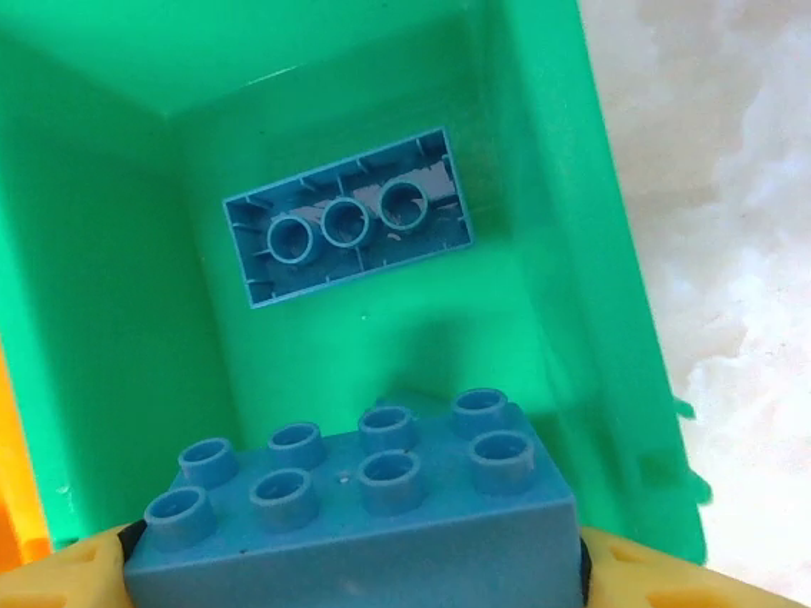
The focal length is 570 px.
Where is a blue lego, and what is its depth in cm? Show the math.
Position in the image: (354, 551)
Edges: (126, 560), (572, 495)
Size in pixels = sqrt((572 - 126)^2 + (560 - 495)^2) = 451 px
Physical size ≈ 5.9 cm
Distance = focal length * physical size / size in pixels = 570 * 5.9 / 451 = 7.5 cm
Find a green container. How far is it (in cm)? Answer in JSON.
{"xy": [80, 286], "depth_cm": 12.7}
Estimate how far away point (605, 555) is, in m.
0.079
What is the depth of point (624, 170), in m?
0.156
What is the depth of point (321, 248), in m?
0.157
